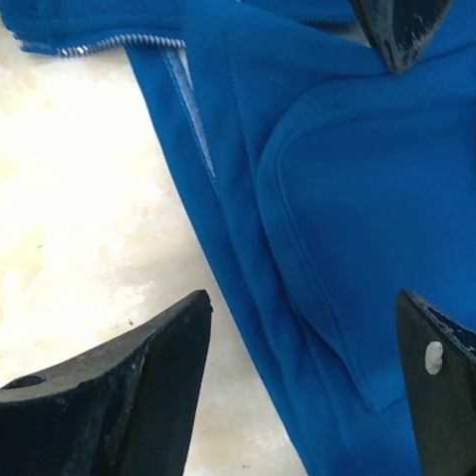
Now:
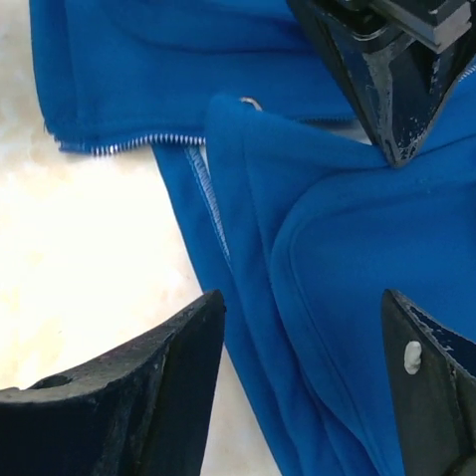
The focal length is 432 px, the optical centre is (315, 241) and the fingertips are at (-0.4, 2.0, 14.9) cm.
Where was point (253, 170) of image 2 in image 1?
[238, 76]
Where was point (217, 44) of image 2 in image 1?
out of view
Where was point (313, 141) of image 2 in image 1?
[304, 43]
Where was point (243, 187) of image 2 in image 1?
[227, 96]
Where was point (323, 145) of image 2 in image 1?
[315, 48]
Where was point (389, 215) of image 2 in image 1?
[384, 132]
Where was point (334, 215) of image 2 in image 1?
[325, 130]
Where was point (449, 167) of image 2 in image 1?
[453, 78]
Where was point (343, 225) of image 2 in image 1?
[335, 141]
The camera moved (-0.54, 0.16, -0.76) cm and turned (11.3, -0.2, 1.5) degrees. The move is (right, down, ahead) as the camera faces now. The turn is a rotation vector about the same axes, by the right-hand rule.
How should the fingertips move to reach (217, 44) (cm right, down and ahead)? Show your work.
Match in image 1: out of view, so can't triangulate
Depth by eye ≈ 23.1 cm
Right of the camera ≈ -5.3 cm
Down from the camera ≈ -10.7 cm
Offset = (right, down, depth) - fingertips = (-5.3, -10.7, 23.1) - (-0.4, 2.0, 14.9) = (-4.9, -12.7, 8.2) cm
If I closed now, would that point be between the fingertips? no
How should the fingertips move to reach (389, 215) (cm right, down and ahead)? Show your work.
Match in image 1: (384, 132)
Lens distortion: small
With the camera's turn undone = (384, 132) rotated by (-11.3, 0.2, -1.5) degrees = (382, 218)
Disparity in x = 382 - 389 = -7 px, too small to triangulate
Depth by eye ≈ 22.7 cm
Right of the camera = (x - centre x) * depth / focal length = (389 - 315) * 22.7 / 432 = 3.9 cm
Down from the camera = (y - centre y) * depth / focal length = (215 - 241) * 22.7 / 432 = -1.4 cm
Offset = (right, down, depth) - fingertips = (3.9, -1.4, 22.7) - (-0.4, 2.0, 14.9) = (4.3, -3.4, 7.8) cm
If I closed now, would that point be between the fingertips? no
